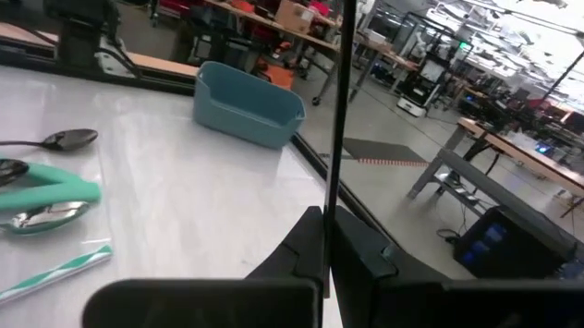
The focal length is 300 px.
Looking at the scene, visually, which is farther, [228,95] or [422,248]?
[422,248]

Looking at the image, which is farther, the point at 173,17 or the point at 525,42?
the point at 525,42

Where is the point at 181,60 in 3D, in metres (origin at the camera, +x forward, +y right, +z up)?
(2.780, -1.025, 0.962)

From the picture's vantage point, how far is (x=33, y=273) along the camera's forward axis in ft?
0.752

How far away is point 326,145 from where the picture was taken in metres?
2.888

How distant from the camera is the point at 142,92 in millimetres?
536

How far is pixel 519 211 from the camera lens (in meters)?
2.113

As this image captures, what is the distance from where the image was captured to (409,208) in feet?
8.384

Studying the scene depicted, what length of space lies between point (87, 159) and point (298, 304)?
397mm

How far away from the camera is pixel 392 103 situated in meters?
5.177

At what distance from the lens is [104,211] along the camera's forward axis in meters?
0.301

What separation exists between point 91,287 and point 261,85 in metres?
0.451

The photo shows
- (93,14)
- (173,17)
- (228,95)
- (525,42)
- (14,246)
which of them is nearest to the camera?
(14,246)

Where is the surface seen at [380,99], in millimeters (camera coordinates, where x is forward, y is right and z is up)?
(5184, 1536, 1125)

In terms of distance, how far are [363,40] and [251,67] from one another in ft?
4.728

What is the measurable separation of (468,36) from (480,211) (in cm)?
322.1

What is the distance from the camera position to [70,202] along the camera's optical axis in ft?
0.908
